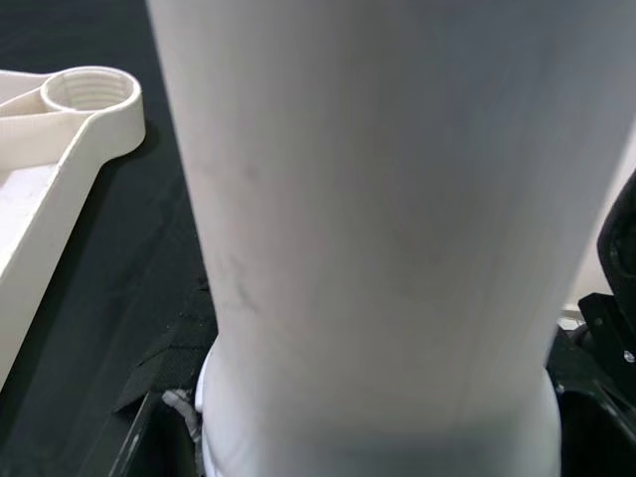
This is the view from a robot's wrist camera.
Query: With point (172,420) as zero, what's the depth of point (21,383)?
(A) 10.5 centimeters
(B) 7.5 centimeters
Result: A
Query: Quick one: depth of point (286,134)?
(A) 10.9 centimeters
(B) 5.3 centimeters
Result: B
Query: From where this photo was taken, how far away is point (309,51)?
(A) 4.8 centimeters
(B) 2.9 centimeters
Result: A
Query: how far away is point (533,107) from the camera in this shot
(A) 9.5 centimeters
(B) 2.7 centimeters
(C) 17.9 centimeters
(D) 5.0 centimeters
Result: D
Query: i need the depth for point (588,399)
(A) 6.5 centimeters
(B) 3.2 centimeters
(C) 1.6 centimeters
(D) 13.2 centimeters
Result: A
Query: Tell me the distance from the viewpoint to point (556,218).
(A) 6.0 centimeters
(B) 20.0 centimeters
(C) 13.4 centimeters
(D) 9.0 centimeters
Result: A
